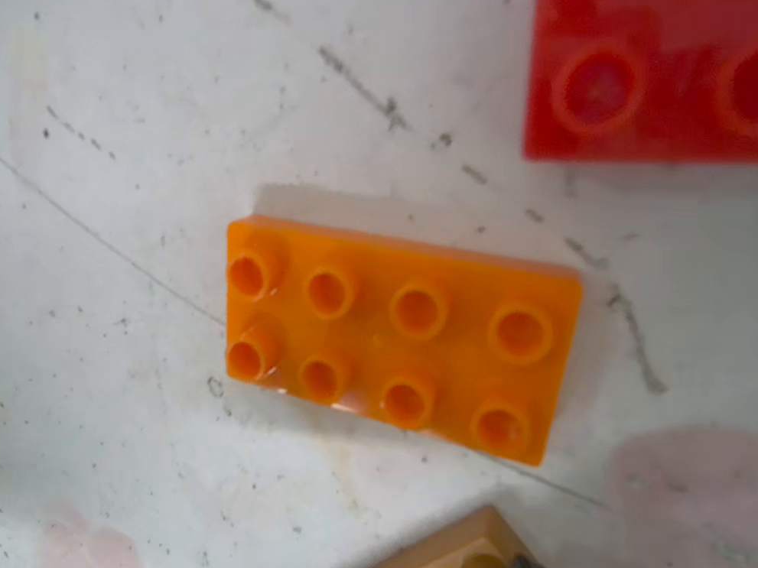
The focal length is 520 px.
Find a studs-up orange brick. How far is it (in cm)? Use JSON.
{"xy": [424, 338], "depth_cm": 8.6}
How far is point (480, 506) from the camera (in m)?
0.107
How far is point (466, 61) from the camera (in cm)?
8.5
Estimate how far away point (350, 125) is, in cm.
9.5
